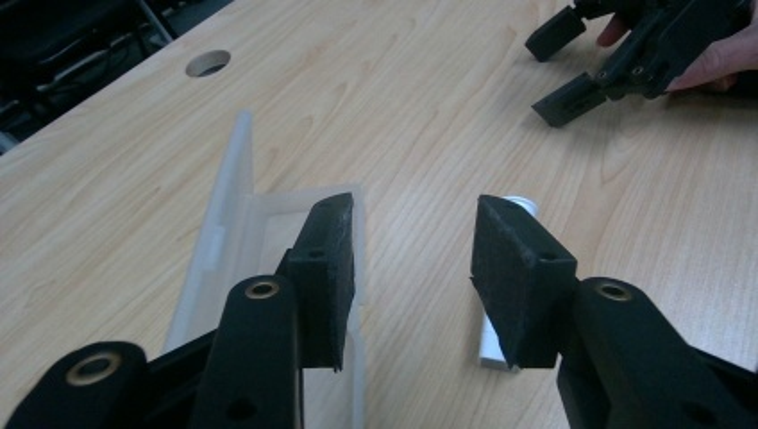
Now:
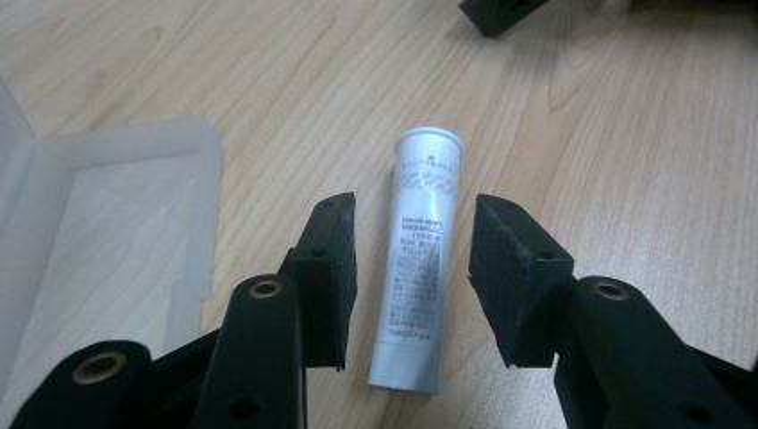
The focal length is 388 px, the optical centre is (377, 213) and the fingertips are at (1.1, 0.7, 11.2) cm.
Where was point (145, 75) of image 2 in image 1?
[305, 151]
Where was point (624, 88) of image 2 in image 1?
[661, 166]
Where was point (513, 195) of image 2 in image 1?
[573, 245]
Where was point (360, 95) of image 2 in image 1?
[458, 169]
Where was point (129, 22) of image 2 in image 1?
[290, 113]
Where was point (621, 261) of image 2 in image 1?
[655, 294]
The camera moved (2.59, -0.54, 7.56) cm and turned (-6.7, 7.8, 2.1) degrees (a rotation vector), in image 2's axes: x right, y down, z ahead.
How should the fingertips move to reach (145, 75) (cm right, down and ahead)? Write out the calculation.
Same point in image 1: (305, 151)
Lens distortion: small
Corrected for the turn = (305, 151) rotated by (6.7, -7.8, -2.1) degrees = (243, 104)
Parallax in x = 243 - 145 = 98 px
Pixels from centre = 243 - 377 = -134 px
Depth = (focal length * move right - pixels from centre * move ahead) / parallax = (388 * 2.59 - (-134) * 7.56) / 98 = (1004.92 - (-1013.04)) / 98 = 2017.96 / 98 = 20.6 cm
Right of the camera ≈ -12.5 cm
Down from the camera ≈ -7.4 cm
From the fingertips = (right, down, depth) - fingertips = (-12.5, -7.4, 20.6) - (1.1, 0.7, 11.2) = (-13.6, -8.1, 9.4) cm
Would closing now pinch that exact spot? no
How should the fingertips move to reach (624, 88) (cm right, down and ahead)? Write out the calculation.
Same point in image 1: (661, 166)
Lens distortion: small
Corrected for the turn = (661, 166) rotated by (6.7, -7.8, -2.1) degrees = (589, 116)
Parallax in x = 589 - 624 = -35 px
Pixels from centre = 589 - 377 = 212 px
Depth = (focal length * move right - pixels from centre * move ahead) / parallax = (388 * 2.59 - 212 * 7.56) / (-35) = (1004.92 - 1602.72) / (-35) = -597.8 / (-35) = 17.1 cm
Right of the camera = (x - centre x) * depth / focal length = (624 - 377) * 17.1 / 388 = 10.9 cm
Down from the camera = (y - centre y) * depth / focal length = (88 - 213) * 17.1 / 388 = -5.5 cm
From the fingertips = (right, down, depth) - fingertips = (10.9, -5.5, 17.1) - (1.1, 0.7, 11.2) = (9.8, -6.2, 5.9) cm
Would closing now pinch that exact spot? no
